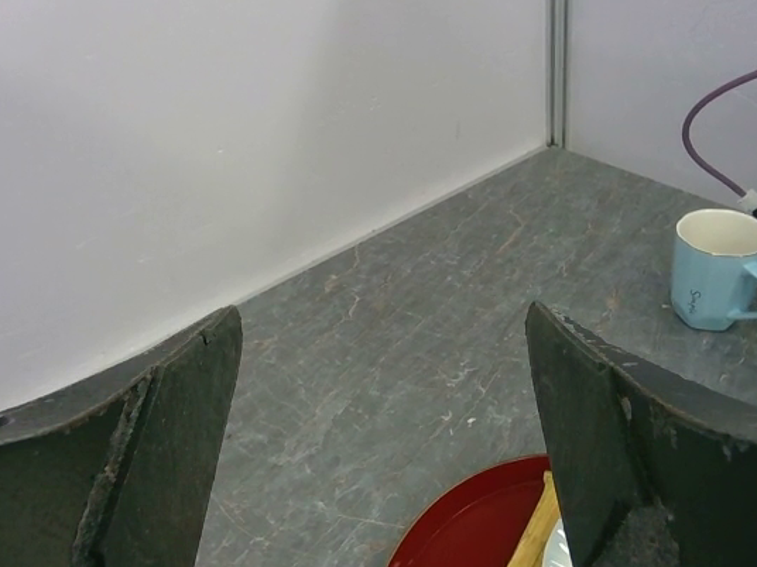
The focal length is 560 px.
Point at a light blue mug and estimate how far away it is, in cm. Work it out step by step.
Position in the image: (723, 244)
Edge pixels: (726, 210), (726, 327)
Size in pixels = 327 - 210 = 117 px
True size ≈ 12.1 cm
Distance from the camera = focal length × true size / size in pixels = 560 × 12.1 / 117 = 57.9 cm
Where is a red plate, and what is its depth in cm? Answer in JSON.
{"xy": [462, 540], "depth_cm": 44.2}
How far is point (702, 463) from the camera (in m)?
0.066
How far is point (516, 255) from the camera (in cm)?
74.1
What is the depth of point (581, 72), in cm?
92.3
